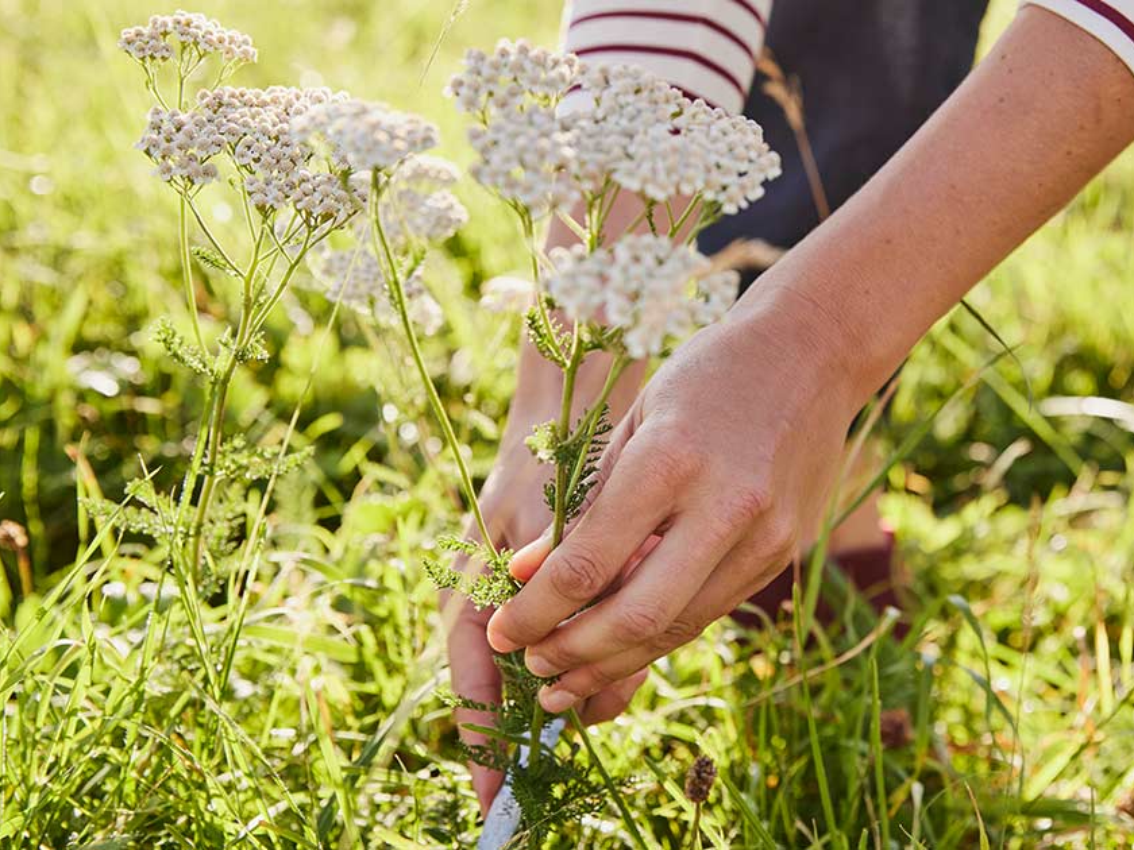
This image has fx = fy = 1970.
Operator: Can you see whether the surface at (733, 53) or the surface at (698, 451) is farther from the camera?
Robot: surface at (733, 53)
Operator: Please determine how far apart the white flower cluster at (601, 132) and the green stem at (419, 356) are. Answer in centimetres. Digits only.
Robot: 13.6
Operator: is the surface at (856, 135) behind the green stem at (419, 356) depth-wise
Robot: yep
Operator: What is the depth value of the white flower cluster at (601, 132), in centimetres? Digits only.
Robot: 86.9
